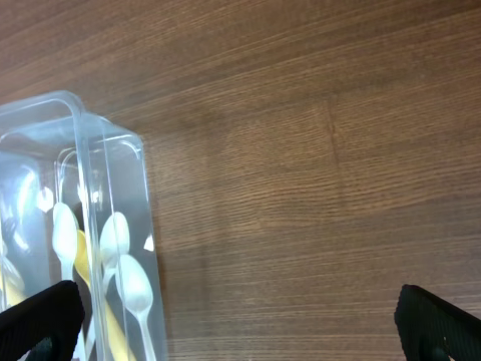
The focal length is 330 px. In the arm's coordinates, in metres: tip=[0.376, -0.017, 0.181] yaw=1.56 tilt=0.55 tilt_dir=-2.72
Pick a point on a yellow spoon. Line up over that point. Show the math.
Yellow spoon: at (117, 341)
Where the gripper would land: (295, 233)
Offset right in the image ~ -0.169 m
Offset up in the image ~ -0.108 m
Image right, in the arm's axes = (cos(yaw), sin(yaw)) = (cos(1.56), sin(1.56)) = (0.011, 1.000)
Image up, in the arm's axes = (-sin(yaw), cos(yaw)) = (-1.000, 0.011)
Move = offset right * image right + offset up * image up = -0.169 * (0.011, 1.000) + (-0.108) * (-1.000, 0.011) = (0.106, -0.170) m
Goal = tip + move = (0.376, -0.017) + (0.106, -0.170) = (0.482, -0.187) m
Length of the move = sqrt(0.106**2 + (-0.170)**2) = 0.200 m
Lined up before moving (within 0.02 m)? 0.200 >= 0.02, so no
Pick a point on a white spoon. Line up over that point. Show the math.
White spoon: at (133, 282)
Where the gripper would land: (295, 233)
Offset right in the image ~ -0.148 m
Offset up in the image ~ -0.049 m
Image right, in the arm's axes = (cos(yaw), sin(yaw)) = (cos(1.56), sin(1.56)) = (0.011, 1.000)
Image up, in the arm's axes = (-sin(yaw), cos(yaw)) = (-1.000, 0.011)
Move = offset right * image right + offset up * image up = -0.148 * (0.011, 1.000) + (-0.049) * (-1.000, 0.011) = (0.047, -0.149) m
Goal = tip + move = (0.376, -0.017) + (0.047, -0.149) = (0.423, -0.166) m
Length of the move = sqrt(0.047**2 + (-0.149)**2) = 0.156 m
Lined up before moving (within 0.02 m)? 0.156 >= 0.02, so no
